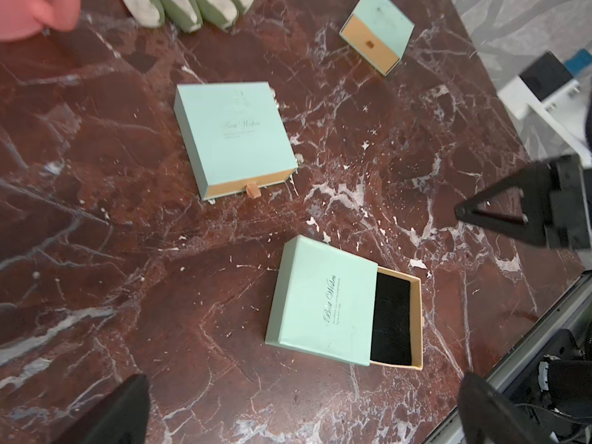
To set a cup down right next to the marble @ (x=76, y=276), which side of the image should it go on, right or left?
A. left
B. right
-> A
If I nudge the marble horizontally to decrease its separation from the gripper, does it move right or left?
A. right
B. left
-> A
